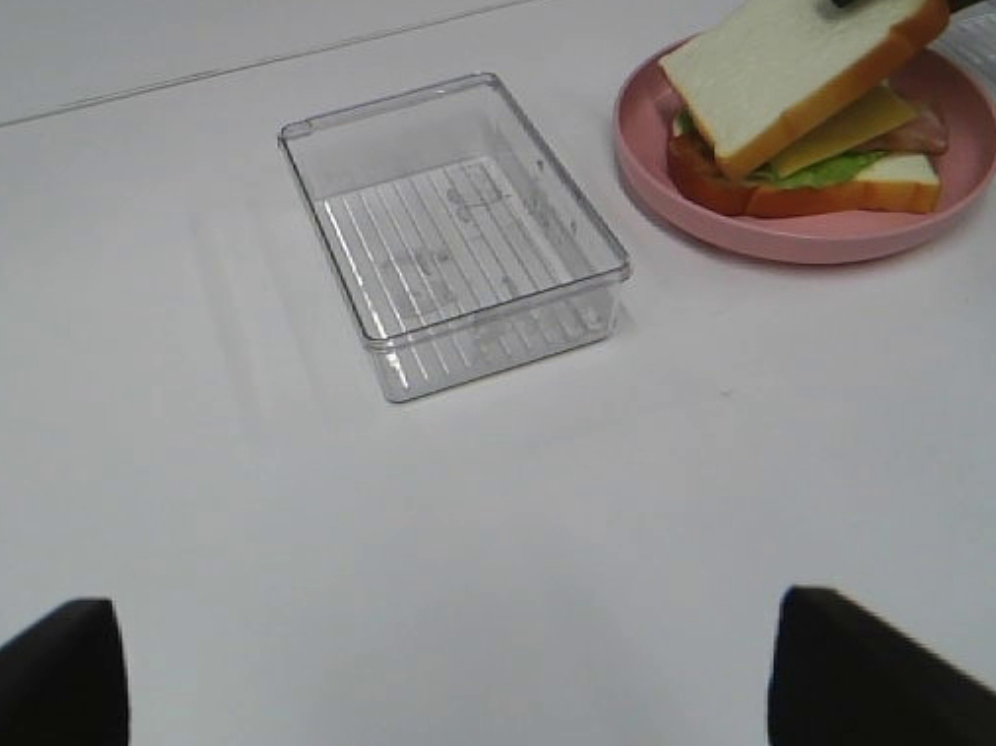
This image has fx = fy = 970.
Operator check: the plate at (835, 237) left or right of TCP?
Right
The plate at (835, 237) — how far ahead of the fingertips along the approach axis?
38.7 cm
